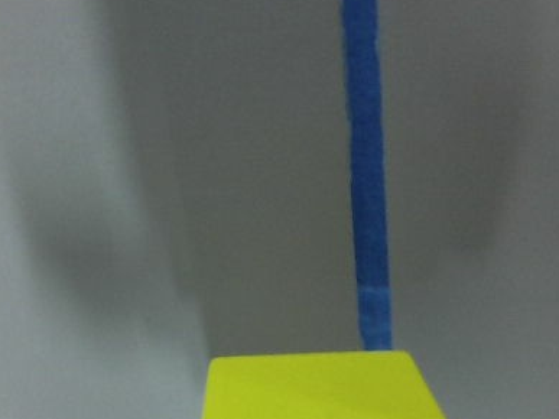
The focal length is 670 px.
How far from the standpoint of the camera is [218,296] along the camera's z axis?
199 millimetres

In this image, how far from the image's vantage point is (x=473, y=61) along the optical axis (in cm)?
18.9

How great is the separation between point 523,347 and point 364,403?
0.302 ft

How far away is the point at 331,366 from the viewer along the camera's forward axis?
156 mm

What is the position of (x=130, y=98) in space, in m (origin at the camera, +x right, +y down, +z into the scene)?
(-0.041, -0.030, 0.186)

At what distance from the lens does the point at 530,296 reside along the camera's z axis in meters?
0.205

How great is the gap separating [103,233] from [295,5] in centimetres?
8.3

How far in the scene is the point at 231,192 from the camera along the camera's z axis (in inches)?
7.60

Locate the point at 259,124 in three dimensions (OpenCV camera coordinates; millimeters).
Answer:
(-6, -24, 190)

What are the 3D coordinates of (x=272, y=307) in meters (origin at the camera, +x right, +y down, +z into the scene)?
(-0.002, 0.029, 0.201)

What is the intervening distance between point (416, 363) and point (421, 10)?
4.09 inches

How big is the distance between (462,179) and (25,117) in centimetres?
12.5

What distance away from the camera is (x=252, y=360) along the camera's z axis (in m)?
0.161

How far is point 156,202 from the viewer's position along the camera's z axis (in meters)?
0.192

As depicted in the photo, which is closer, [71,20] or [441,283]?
[71,20]

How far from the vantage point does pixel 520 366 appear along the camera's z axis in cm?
21.0

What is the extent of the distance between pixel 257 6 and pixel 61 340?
0.368 feet

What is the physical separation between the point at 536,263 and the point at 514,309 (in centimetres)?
1.6

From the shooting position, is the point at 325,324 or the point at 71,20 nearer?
the point at 71,20

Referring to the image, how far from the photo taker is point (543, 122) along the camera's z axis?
19.4 cm
